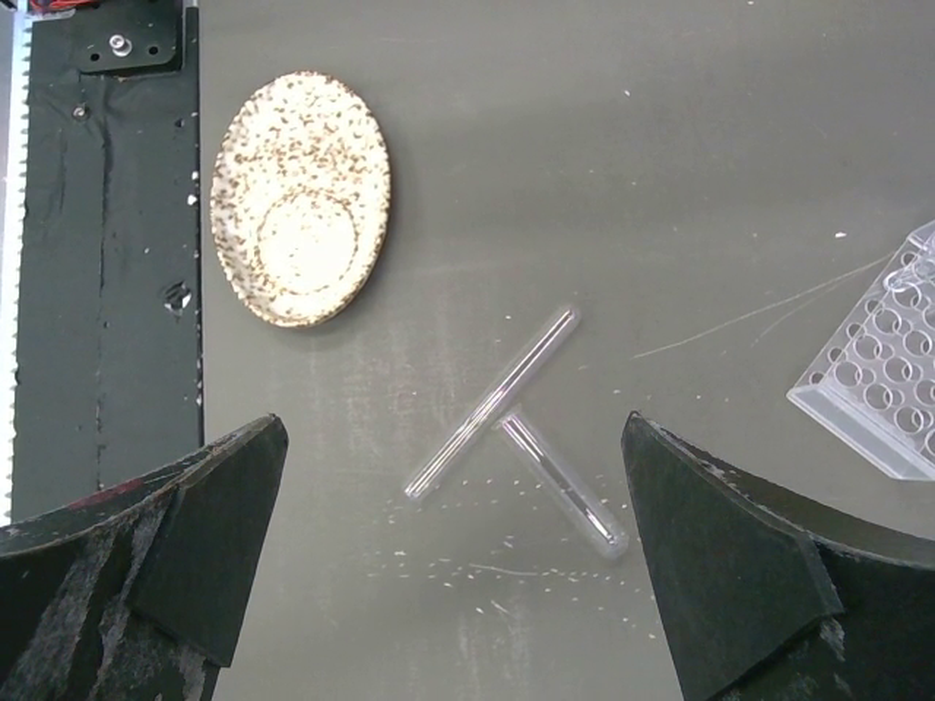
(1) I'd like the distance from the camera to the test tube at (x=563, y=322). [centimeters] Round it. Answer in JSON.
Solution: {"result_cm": 35}
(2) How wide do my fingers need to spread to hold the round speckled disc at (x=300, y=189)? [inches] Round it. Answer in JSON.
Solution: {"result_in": 4}
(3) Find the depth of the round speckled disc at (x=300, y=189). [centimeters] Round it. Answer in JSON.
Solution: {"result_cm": 36}
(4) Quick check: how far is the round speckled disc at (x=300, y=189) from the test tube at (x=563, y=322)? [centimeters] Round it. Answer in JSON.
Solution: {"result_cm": 19}
